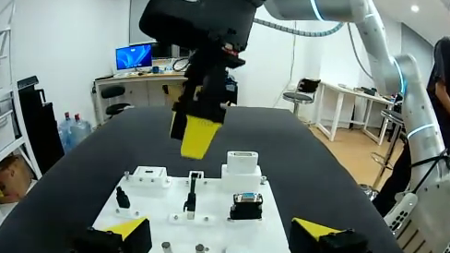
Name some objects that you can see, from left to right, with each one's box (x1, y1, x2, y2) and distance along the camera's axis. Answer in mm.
1. water bottle: [58, 112, 74, 153], 1492 mm
2. water bottle: [70, 114, 91, 147], 1548 mm
3. white desk: [93, 72, 185, 125], 2730 mm
4. black stool: [101, 85, 131, 117], 2038 mm
5. computer monitor: [116, 43, 152, 70], 2576 mm
6. black connector: [116, 187, 130, 209], 225 mm
7. white desk: [315, 81, 394, 145], 1975 mm

